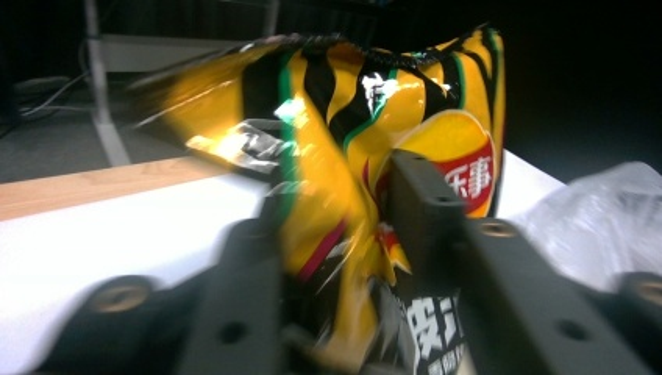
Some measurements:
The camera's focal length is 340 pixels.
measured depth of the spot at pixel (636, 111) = 97.0 cm
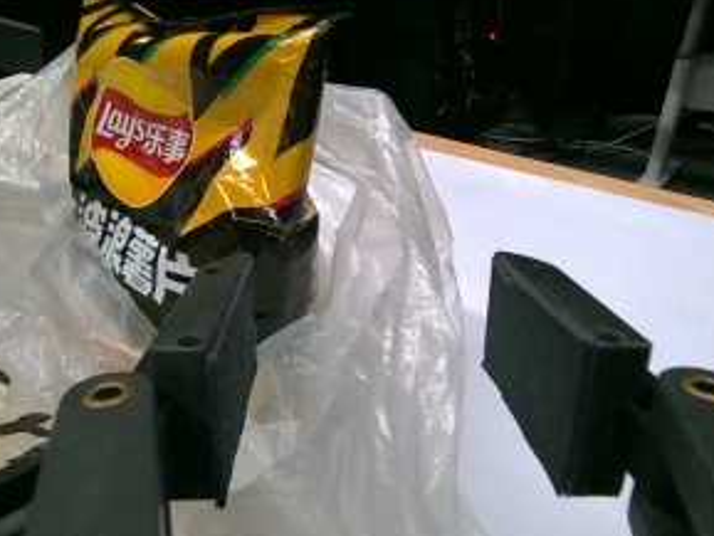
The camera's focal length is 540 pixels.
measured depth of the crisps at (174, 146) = 18.8 cm
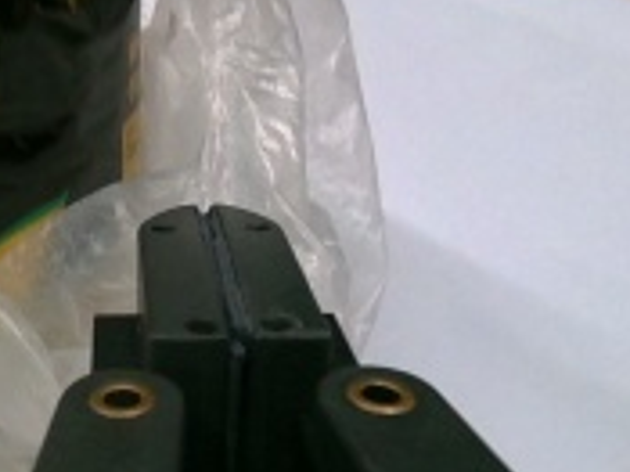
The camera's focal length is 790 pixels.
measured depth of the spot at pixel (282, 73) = 17.5 cm
